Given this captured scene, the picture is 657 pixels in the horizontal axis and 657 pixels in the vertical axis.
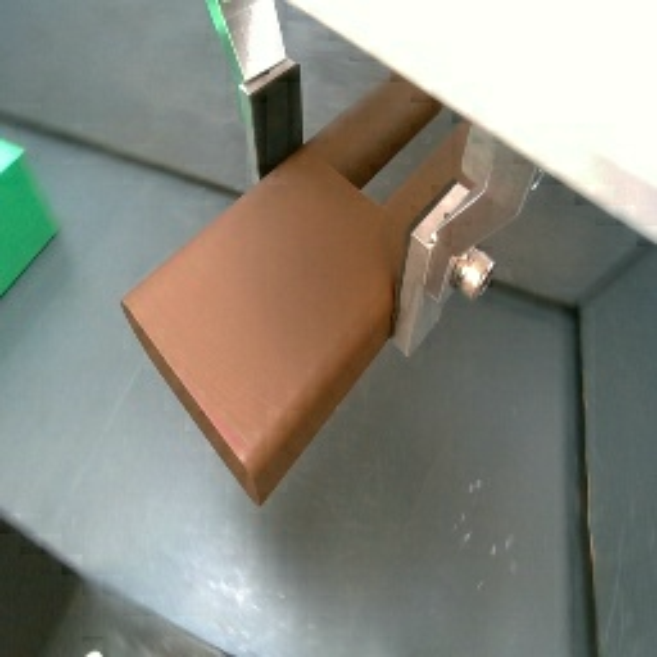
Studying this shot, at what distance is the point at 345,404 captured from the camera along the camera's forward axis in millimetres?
230

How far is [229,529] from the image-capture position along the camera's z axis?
0.196m

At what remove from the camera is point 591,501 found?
0.641 ft

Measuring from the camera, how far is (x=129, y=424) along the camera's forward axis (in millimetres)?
220

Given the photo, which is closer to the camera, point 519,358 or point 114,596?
point 114,596

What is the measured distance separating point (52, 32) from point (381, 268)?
1.157ft

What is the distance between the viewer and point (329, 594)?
183 millimetres

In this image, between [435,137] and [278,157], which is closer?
[278,157]

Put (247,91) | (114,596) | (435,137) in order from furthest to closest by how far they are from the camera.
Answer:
(435,137)
(114,596)
(247,91)

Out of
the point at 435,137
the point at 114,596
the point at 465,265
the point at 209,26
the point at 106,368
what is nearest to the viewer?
the point at 465,265

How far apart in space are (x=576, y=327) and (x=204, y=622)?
0.828 feet

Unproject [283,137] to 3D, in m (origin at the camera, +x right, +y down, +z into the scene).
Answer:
(-0.014, -0.055, 0.152)

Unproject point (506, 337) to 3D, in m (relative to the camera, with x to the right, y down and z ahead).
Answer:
(0.119, 0.004, 0.254)

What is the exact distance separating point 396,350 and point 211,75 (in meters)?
0.204

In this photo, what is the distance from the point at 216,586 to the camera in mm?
184

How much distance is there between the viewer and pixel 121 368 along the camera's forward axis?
0.238 metres

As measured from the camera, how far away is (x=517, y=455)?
0.217 meters

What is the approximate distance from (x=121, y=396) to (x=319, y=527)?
12.6 cm

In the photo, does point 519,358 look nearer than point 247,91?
No

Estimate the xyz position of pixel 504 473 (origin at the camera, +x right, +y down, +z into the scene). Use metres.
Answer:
(0.098, 0.058, 0.212)

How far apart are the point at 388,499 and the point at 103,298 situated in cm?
20.3

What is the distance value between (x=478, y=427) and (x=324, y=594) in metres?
0.109

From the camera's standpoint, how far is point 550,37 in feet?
0.199
